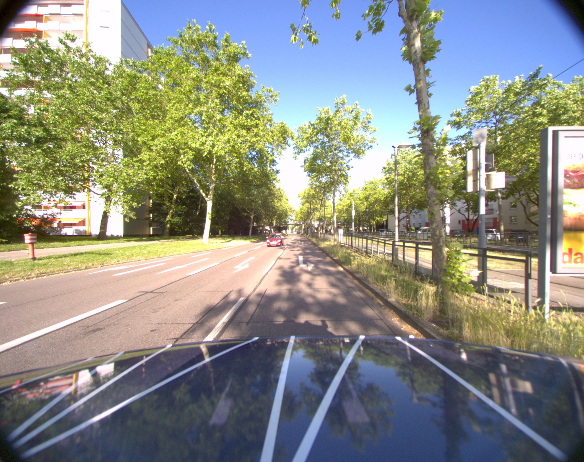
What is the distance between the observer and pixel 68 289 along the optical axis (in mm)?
6748

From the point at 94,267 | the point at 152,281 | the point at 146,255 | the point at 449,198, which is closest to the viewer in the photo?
the point at 449,198

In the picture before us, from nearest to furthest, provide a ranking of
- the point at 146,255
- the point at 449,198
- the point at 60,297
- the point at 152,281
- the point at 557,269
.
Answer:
the point at 557,269 → the point at 449,198 → the point at 60,297 → the point at 152,281 → the point at 146,255

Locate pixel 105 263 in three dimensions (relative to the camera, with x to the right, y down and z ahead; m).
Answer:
(-9.74, 1.57, 10.65)

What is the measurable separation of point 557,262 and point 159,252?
18.0 meters

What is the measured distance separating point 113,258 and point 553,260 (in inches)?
648

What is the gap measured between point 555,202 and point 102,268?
1497 centimetres

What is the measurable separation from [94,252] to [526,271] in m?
18.6

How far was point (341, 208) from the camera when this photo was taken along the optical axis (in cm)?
6266

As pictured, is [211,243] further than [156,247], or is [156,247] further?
[211,243]

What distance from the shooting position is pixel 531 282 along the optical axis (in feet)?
9.60

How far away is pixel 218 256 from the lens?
580 inches

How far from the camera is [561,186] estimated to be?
8.56 feet

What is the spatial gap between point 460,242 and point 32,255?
29919 mm

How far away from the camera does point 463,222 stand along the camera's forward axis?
4978 centimetres

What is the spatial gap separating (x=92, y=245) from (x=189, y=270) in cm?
1362

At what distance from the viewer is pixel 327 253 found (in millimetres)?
13547

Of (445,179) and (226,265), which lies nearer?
(445,179)

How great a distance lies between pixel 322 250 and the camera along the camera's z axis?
15584mm

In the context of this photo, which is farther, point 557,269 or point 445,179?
point 445,179

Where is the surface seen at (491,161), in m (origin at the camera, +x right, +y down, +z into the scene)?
(4.71, -1.69, 4.87)

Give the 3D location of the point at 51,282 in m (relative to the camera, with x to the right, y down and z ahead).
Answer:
(-9.02, 1.84, 7.64)

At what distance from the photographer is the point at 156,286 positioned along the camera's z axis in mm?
6913
